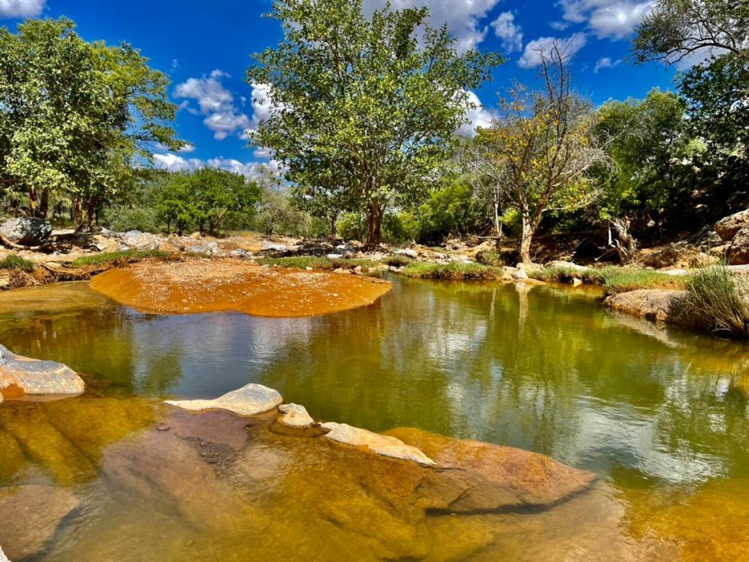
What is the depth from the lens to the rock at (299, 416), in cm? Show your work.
Edge pixels: (278, 419), (314, 420)
Actual span parallel to the image plane ≈ 39.6 cm
Span in pixels = √((314 - 278)² + (420 - 419)²) = 36 px
Focal length ≈ 410 px
Distance = focal length × actual span / span in pixels = 410 × 39.6 / 36 = 451.0 cm
